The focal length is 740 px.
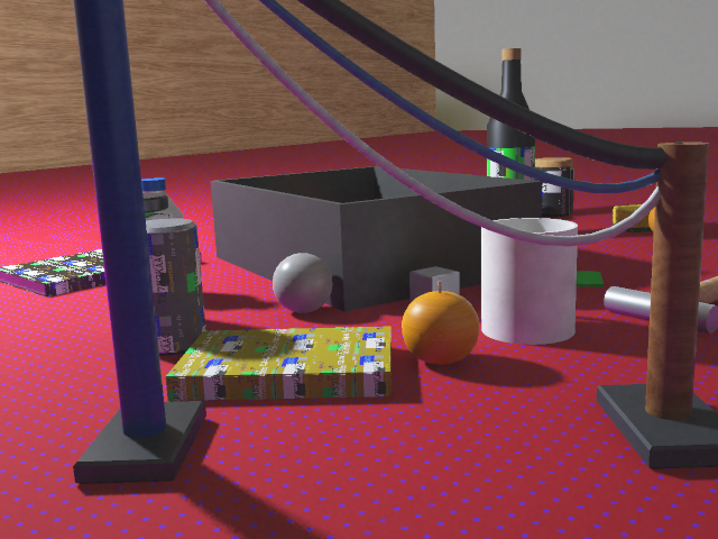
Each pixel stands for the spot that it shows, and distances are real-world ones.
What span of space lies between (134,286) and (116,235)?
35mm

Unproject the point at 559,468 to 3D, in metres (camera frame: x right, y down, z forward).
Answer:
(0.124, 0.123, 0.456)

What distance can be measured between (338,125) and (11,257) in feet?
3.14

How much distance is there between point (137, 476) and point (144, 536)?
0.06 meters

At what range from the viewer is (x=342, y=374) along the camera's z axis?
1.894 feet

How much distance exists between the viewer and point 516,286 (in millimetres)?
682

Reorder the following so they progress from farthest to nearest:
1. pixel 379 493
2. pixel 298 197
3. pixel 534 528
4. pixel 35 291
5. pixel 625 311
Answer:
pixel 35 291 → pixel 298 197 → pixel 625 311 → pixel 379 493 → pixel 534 528

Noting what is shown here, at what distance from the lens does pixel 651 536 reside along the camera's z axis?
383mm

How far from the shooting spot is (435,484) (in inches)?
17.45

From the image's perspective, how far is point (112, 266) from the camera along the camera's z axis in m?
0.46

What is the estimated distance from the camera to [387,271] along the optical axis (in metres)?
0.85

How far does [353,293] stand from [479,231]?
0.618 ft

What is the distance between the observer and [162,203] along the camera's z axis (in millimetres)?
774

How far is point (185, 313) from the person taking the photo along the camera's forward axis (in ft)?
2.28

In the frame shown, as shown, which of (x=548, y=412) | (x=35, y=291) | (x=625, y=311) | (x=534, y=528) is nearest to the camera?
(x=534, y=528)

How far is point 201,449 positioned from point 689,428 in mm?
319

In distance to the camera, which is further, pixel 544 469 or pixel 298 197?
pixel 298 197

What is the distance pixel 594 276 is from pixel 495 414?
443 mm

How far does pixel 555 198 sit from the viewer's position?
141.0 cm

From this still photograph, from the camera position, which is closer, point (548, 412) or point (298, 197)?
point (548, 412)

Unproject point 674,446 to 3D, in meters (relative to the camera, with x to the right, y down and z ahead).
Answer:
(0.191, 0.107, 0.448)

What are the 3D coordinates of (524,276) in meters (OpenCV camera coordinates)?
(0.152, 0.007, 0.677)

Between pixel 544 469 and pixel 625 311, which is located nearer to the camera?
pixel 544 469
